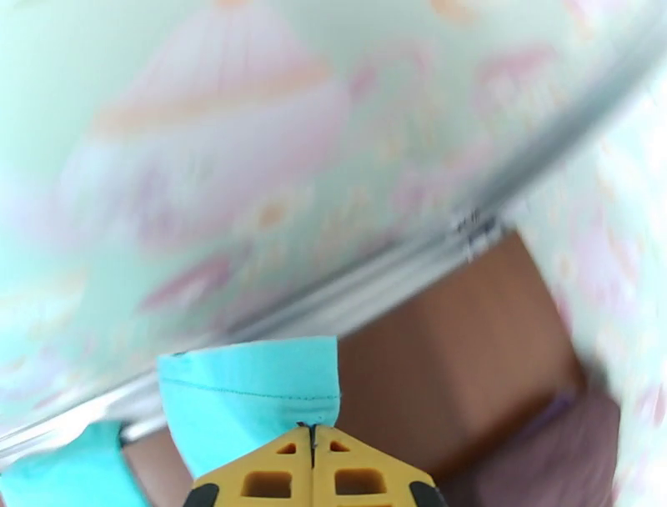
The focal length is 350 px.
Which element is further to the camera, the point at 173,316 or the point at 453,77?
the point at 173,316

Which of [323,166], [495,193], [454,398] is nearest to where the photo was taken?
[323,166]

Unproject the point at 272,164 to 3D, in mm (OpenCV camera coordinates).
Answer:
(-15, -32, 112)

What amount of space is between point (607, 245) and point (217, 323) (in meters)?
0.36

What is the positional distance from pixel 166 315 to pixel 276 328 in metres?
0.14

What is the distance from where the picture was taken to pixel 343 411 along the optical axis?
0.848ft

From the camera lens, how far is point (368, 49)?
7.9 centimetres

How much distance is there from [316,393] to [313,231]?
11.7 centimetres

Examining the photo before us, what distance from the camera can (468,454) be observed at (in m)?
0.26

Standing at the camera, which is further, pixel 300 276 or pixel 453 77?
pixel 300 276

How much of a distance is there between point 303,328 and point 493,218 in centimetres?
23.7

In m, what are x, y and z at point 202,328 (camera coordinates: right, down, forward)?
(-0.091, 0.050, 0.261)

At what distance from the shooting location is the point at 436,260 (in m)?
0.35

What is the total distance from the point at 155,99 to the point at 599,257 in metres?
0.36

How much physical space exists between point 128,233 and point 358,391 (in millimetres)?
220

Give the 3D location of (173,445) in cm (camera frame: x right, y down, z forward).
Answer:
(-11.2, 13.9, 22.5)

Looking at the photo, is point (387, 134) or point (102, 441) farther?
point (102, 441)

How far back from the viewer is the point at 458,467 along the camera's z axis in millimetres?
256

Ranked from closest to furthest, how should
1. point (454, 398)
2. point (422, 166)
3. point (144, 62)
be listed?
point (144, 62)
point (422, 166)
point (454, 398)

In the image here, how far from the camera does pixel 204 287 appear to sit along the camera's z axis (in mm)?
184

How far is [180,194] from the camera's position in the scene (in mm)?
98

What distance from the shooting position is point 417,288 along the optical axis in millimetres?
311

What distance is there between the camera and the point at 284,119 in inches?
3.63
